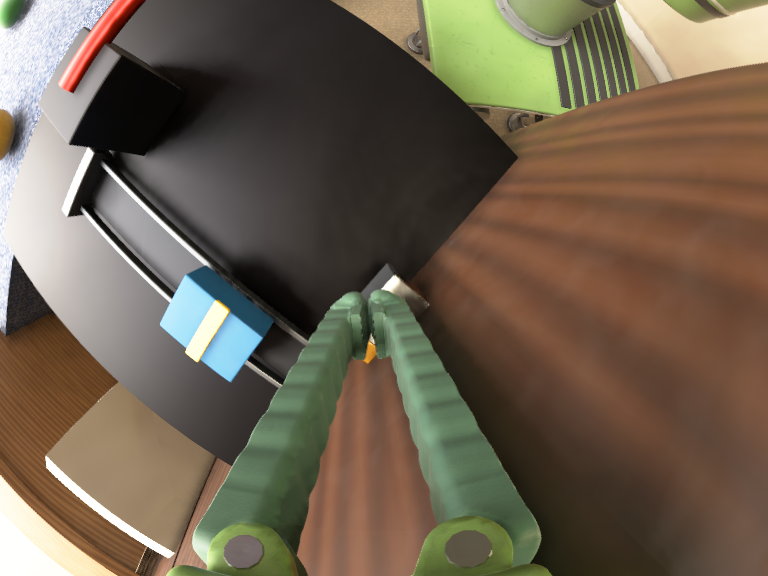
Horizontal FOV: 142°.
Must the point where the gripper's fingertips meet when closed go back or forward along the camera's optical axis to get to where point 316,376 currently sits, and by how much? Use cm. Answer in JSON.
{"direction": "back", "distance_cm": 10.7}

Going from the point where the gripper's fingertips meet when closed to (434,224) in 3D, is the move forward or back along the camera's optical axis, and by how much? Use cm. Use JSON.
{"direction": "forward", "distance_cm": 7.6}

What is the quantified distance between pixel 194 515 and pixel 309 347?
1.868ft

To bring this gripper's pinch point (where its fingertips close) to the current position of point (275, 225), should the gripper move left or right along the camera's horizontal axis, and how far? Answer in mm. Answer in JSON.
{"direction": "left", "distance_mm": 97}

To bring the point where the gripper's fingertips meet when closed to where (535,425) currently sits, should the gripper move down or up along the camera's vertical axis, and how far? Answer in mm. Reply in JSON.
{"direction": "down", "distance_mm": 27}

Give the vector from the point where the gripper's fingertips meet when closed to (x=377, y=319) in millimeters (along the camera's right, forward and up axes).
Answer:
(7, -37, 3)

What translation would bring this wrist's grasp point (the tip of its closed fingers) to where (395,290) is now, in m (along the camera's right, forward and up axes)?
(0.020, 0.006, 0.021)

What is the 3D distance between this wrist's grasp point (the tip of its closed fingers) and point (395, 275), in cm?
3.8

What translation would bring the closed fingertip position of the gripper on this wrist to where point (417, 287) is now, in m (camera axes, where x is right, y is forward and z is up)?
(0.043, 0.060, 0.024)

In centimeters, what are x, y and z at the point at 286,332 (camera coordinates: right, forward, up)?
(-10.3, 31.4, -4.7)

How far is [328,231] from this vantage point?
0.982 feet

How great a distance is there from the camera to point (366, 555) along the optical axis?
10.5cm

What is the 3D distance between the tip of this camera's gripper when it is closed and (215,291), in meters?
0.141

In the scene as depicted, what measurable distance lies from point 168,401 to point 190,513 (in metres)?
0.349

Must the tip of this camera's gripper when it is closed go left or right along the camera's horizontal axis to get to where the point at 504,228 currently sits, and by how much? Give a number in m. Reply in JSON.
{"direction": "right", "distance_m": 0.103}

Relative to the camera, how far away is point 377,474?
14.6 centimetres

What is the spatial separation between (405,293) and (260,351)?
18.3 centimetres

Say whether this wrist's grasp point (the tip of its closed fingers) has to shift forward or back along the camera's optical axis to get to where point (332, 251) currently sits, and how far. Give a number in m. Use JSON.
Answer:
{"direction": "forward", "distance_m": 0.073}

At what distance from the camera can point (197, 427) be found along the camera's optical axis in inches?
13.61

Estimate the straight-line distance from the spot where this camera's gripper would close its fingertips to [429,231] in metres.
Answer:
0.126
